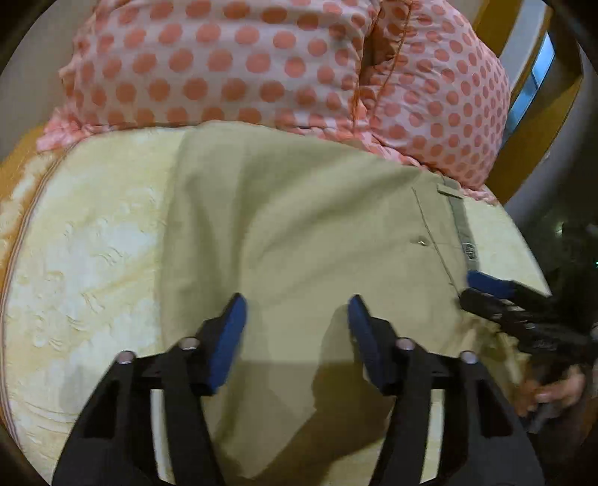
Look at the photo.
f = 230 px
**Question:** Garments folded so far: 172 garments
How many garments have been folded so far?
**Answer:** So far, 172 garments have been folded.

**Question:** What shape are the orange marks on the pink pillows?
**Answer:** They are round dots.

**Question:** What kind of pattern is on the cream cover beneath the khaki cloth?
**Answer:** It has a faint pattern of swirling, curly shapes.

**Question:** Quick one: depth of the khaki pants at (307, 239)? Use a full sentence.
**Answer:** The range from the camera to the khaki pants at (307, 239) is 148 mm.

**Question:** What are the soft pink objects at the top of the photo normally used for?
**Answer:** They are pillows, normally used for resting your head or for decorating a bed.

